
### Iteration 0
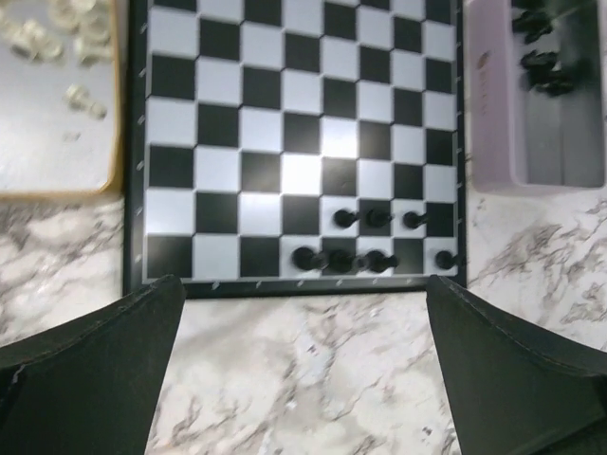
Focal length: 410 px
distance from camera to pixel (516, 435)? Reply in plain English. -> It's 8.0 cm away.
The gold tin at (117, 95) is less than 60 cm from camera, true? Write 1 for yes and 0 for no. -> 1

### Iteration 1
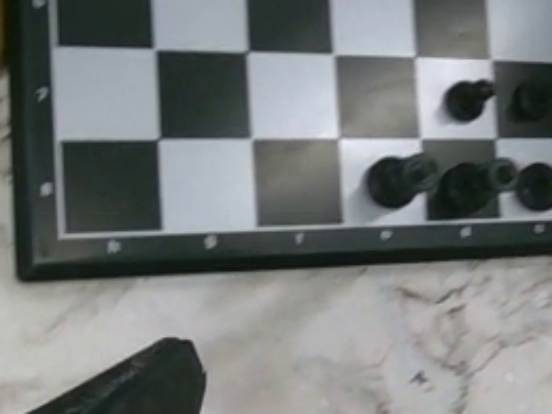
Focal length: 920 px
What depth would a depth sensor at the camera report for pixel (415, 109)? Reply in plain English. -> 35.0 cm or so.
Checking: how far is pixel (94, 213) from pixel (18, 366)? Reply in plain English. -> Roughly 5.8 cm.
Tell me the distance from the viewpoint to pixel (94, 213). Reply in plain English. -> It's 32.8 cm away.

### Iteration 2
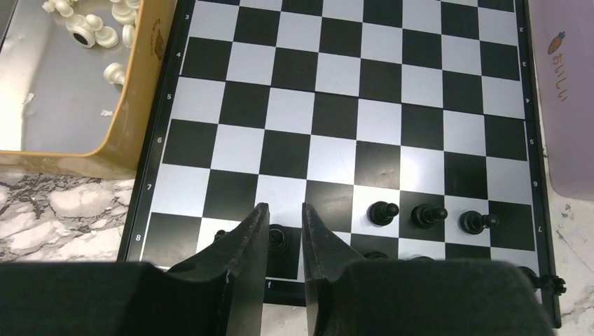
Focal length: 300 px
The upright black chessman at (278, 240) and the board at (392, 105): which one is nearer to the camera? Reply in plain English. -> I'd say the upright black chessman.

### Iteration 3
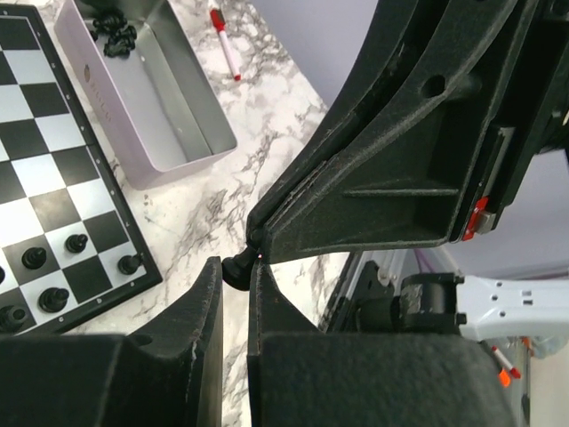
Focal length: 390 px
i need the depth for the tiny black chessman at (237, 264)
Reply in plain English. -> It's 13.5 cm away.
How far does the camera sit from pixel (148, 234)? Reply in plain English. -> Around 37.2 cm.
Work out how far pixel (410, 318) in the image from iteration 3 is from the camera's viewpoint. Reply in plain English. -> 46.0 cm or so.
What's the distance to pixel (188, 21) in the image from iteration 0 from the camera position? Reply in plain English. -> About 30.0 cm from the camera.
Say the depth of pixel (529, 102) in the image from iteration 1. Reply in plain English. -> Roughly 35.3 cm from the viewpoint.
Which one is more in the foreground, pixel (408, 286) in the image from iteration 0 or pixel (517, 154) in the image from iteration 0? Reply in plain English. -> Pixel (408, 286) in the image from iteration 0 is closer to the camera.
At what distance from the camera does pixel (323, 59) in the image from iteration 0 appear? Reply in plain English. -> About 32.8 cm from the camera.
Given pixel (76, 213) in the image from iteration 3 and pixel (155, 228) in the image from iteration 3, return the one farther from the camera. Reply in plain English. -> That's pixel (155, 228) in the image from iteration 3.
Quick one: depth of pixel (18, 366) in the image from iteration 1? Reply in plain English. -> Somewhere near 33.5 cm.
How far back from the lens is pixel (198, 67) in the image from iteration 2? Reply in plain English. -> 21.3 cm, roughly.
